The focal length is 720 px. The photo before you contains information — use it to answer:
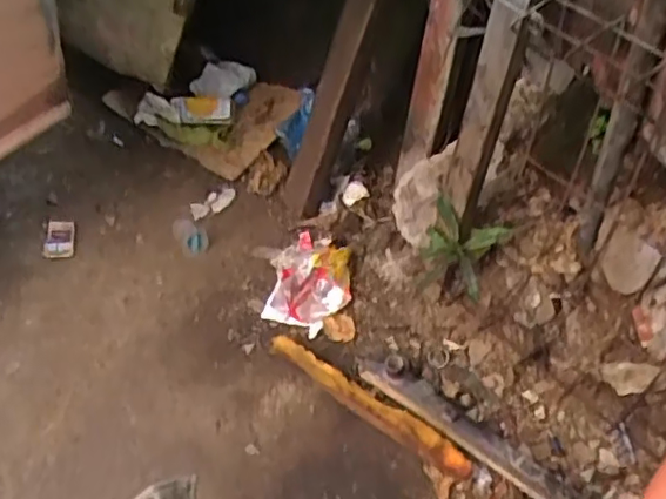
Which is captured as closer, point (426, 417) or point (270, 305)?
point (426, 417)

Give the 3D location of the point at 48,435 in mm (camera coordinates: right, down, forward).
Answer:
(-492, 321, 1209)

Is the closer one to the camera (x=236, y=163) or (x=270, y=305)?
(x=270, y=305)

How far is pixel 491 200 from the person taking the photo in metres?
1.321

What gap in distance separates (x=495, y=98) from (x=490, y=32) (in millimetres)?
101

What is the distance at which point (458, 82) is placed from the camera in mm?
1315

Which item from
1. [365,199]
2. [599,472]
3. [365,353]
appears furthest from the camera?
[365,199]

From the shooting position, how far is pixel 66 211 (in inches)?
59.16

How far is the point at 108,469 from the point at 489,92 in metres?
0.884

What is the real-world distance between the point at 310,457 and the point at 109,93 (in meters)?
0.987

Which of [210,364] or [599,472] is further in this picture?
[210,364]

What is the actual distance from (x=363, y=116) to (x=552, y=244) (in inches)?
28.73

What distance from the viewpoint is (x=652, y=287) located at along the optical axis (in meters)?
1.090

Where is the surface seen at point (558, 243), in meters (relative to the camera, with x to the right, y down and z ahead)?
(0.380, -0.009, 1.229)

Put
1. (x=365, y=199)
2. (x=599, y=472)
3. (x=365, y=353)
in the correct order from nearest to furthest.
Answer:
(x=599, y=472), (x=365, y=353), (x=365, y=199)

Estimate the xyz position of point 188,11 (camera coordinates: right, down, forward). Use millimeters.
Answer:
(-345, -566, 1729)

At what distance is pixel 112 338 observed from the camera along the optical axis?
4.183 feet

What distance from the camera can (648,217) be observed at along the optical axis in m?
1.063

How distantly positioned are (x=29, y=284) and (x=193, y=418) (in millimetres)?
423

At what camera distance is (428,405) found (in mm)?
1202

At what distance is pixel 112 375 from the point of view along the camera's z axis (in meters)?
1.301

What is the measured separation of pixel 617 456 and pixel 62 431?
0.942m

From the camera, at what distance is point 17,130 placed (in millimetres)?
1188
